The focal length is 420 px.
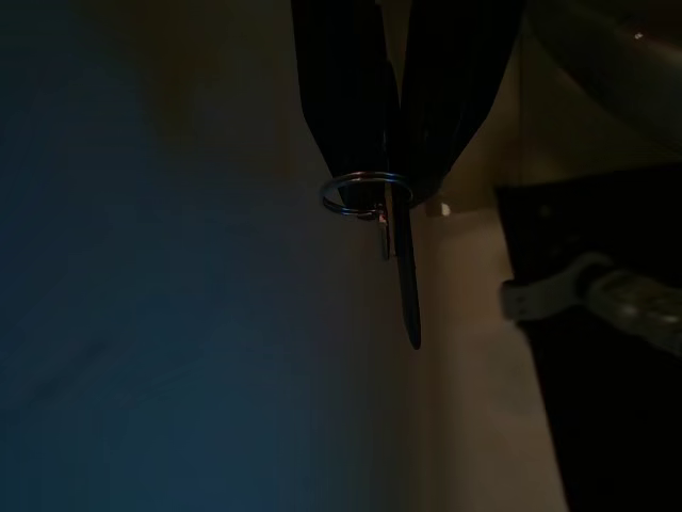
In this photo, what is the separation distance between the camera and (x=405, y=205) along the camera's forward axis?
3.46 inches
